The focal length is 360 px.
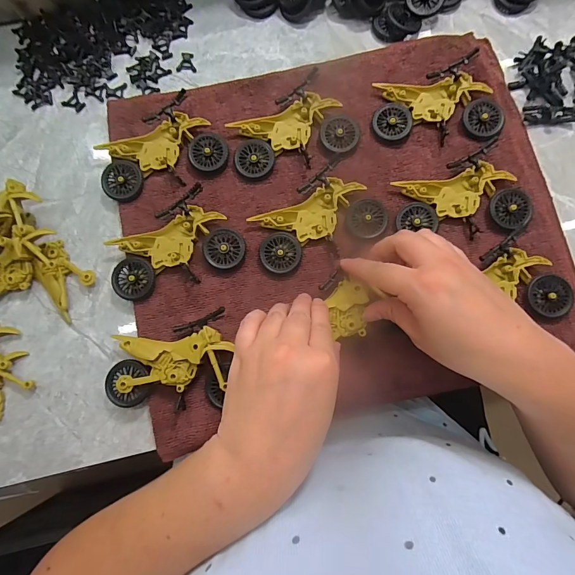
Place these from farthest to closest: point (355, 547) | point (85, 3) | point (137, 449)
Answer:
point (85, 3) → point (137, 449) → point (355, 547)

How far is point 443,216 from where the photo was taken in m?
0.325

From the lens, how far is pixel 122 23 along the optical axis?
0.374 metres

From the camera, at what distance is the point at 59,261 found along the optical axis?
1.049 ft

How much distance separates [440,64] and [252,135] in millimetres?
202

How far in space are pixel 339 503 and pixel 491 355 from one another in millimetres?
132

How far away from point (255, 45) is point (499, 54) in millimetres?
251

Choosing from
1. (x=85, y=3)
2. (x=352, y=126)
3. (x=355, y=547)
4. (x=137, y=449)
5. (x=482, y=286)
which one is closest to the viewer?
(x=355, y=547)

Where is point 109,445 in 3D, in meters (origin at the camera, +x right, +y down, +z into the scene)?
(-0.151, 0.134, 0.304)

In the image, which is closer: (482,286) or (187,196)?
(482,286)

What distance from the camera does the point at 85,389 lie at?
0.312m

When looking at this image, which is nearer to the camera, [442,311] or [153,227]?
[442,311]

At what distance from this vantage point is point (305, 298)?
11.82 inches

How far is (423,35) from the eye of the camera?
1.215 feet

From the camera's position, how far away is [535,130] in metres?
0.349

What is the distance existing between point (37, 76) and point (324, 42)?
0.979ft

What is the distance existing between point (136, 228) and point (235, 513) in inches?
9.83

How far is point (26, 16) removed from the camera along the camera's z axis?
37.4 centimetres

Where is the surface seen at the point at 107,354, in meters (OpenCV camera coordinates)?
(-0.160, 0.060, 0.318)

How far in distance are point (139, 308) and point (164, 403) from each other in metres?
0.085

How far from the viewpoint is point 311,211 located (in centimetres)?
32.6

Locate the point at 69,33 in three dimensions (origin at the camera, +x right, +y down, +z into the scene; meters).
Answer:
(-0.227, -0.265, 0.374)
